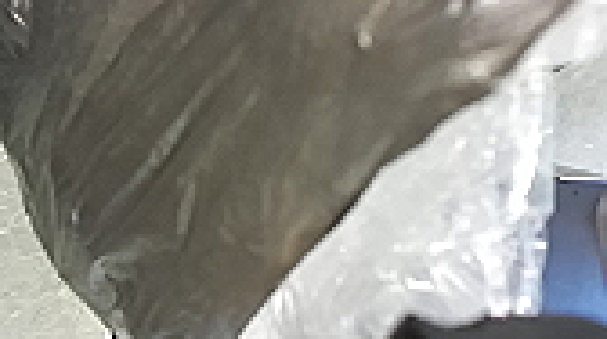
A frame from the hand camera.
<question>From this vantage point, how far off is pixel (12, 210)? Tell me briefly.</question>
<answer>Pixel (12, 210) is at a depth of 46.8 centimeters.</answer>
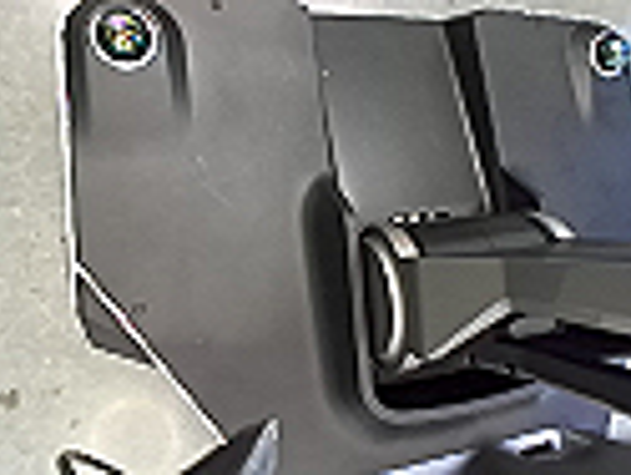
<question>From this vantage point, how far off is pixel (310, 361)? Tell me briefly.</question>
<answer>Pixel (310, 361) is at a depth of 39.8 centimeters.</answer>
